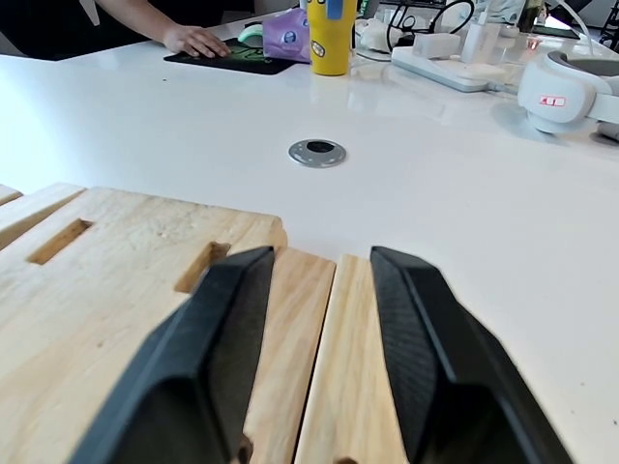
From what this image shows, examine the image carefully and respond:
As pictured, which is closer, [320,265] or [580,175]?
[320,265]

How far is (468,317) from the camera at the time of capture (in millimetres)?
63

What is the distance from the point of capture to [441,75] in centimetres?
49.5

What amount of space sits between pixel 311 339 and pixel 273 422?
0.034 meters

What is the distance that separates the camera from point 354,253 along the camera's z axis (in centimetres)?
19.4

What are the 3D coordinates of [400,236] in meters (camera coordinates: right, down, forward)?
(0.062, -0.007, 0.208)

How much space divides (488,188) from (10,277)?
1.079 feet

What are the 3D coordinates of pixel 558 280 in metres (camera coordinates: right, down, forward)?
(0.151, 0.021, 0.181)

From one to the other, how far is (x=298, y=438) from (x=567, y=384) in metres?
0.127

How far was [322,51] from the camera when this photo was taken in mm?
506

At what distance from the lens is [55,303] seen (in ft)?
0.435

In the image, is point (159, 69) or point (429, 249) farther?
point (159, 69)

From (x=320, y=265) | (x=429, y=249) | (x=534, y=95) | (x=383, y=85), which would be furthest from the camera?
(x=383, y=85)

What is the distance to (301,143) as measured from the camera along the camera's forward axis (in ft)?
1.011

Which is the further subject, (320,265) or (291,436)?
(320,265)

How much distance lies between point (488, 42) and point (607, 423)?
58.5cm

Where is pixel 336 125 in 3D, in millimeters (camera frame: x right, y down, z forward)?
(27, -146, 355)

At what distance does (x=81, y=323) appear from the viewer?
126 mm

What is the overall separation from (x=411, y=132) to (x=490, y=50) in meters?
0.321

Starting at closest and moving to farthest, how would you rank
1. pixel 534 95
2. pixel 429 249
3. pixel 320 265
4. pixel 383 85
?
pixel 320 265 → pixel 429 249 → pixel 534 95 → pixel 383 85

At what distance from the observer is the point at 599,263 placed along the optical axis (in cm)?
19.3

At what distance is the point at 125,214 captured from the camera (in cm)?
17.9

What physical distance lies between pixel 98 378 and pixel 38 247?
9.6cm
